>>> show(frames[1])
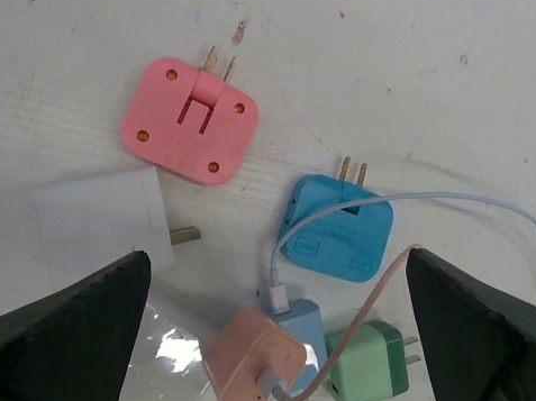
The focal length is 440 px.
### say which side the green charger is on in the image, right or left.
right

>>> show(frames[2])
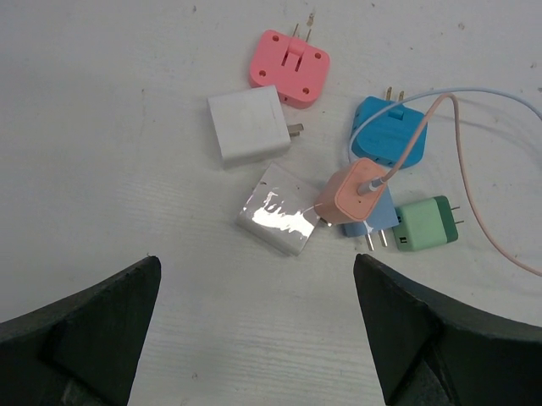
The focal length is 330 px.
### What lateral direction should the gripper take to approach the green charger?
right

